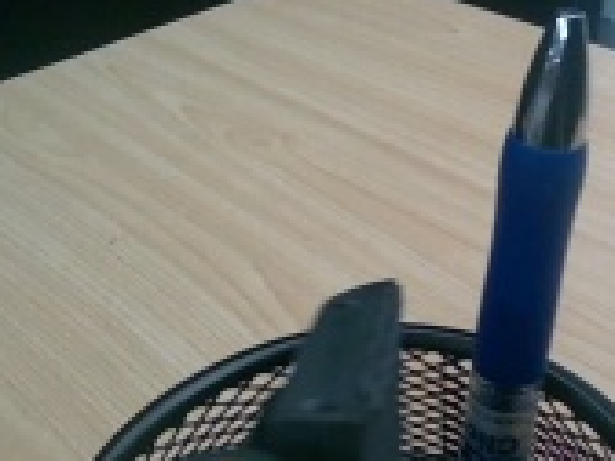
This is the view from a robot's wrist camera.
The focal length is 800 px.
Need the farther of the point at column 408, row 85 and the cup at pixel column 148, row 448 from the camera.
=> the point at column 408, row 85
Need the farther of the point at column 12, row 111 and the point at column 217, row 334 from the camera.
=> the point at column 12, row 111
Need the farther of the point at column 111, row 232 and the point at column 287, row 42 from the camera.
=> the point at column 287, row 42
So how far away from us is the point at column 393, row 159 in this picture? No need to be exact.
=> 38 cm
